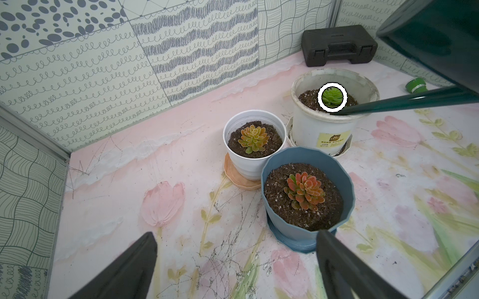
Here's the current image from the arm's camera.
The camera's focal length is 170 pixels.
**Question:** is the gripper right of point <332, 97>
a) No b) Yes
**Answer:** a

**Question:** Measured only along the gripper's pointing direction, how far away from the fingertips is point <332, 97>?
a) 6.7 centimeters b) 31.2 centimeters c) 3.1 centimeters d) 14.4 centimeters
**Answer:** b

